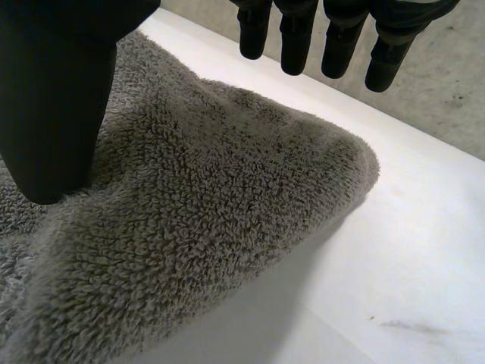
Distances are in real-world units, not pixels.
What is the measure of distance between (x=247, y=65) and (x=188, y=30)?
21.2cm

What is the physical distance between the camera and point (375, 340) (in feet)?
0.481

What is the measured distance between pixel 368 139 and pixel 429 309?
27.4 centimetres

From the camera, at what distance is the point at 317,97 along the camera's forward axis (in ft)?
1.679

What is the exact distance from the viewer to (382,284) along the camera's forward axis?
0.180 metres

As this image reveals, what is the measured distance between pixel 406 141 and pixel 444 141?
0.485ft

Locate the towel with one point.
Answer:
(204,197)

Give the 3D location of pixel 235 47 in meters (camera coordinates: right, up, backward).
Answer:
(-0.010, 0.295, -0.661)

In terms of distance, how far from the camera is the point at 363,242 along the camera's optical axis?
0.207 metres

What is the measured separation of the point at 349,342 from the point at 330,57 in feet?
0.447

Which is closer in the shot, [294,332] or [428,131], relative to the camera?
[294,332]

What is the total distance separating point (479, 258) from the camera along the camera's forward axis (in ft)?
0.783

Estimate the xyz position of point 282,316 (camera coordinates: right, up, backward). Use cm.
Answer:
(2.1, -6.5, -14.1)

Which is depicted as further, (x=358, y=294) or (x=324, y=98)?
(x=324, y=98)

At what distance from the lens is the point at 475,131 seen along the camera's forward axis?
20.51 inches

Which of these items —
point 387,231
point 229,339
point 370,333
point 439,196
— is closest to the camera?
point 229,339

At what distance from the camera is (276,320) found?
0.455 ft

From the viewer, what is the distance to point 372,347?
0.469ft
